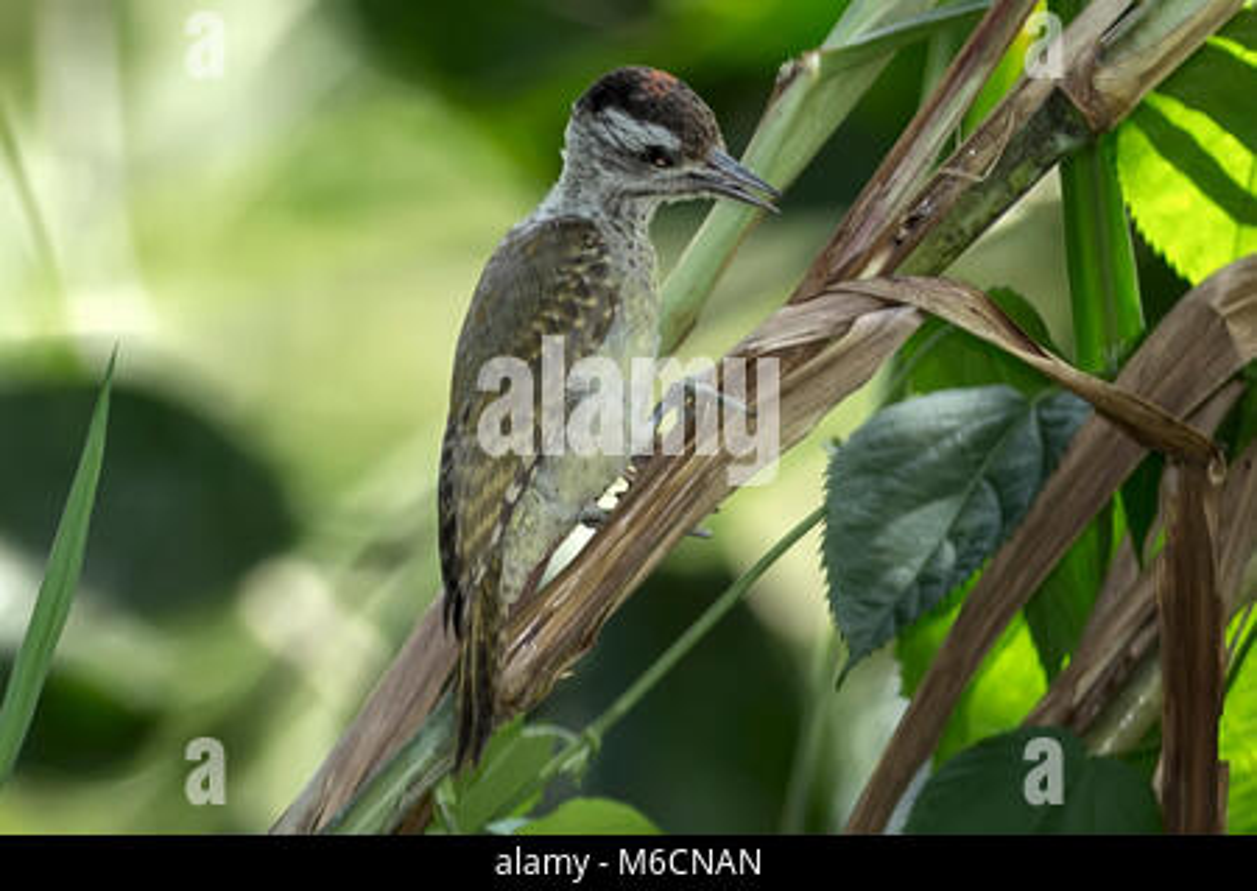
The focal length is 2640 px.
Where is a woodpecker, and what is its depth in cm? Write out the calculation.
Position in the image: (590, 319)
Opposite edges: (456, 761), (663, 74)
Size in pixels = √((663 − 456)² + (761 − 74)²) = 718 px
Physical size ≈ 15.5 cm
Distance from the camera = focal length × physical size / size in pixels = 2640 × 15.5 / 718 = 57.0 cm
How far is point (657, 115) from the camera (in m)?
0.552
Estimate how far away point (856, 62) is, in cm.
45.7
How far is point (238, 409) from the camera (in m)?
0.741
